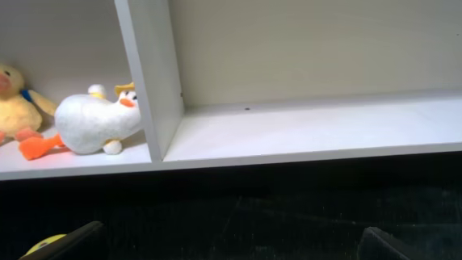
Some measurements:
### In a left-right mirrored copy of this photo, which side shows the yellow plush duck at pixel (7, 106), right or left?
right

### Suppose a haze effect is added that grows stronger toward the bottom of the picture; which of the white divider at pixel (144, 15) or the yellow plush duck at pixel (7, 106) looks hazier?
the yellow plush duck

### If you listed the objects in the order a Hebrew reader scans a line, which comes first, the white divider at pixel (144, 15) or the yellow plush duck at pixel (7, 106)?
the white divider

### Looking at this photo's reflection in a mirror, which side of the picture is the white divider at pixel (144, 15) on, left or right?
right

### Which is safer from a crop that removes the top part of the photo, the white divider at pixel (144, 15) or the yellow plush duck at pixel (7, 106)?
the yellow plush duck

